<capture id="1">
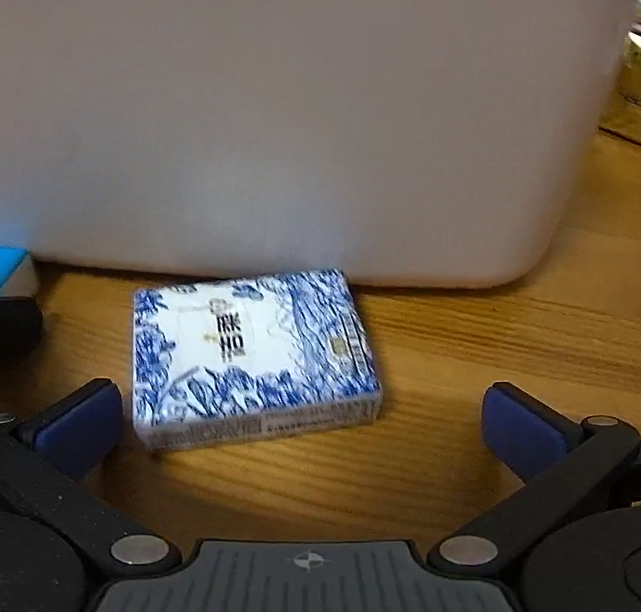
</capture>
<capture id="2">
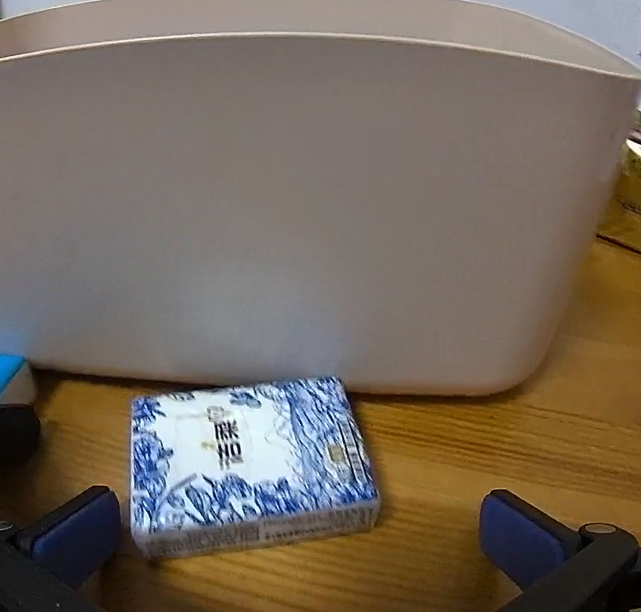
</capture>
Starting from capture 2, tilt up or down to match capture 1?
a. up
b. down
b. down

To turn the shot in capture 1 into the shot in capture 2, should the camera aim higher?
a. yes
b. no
a. yes

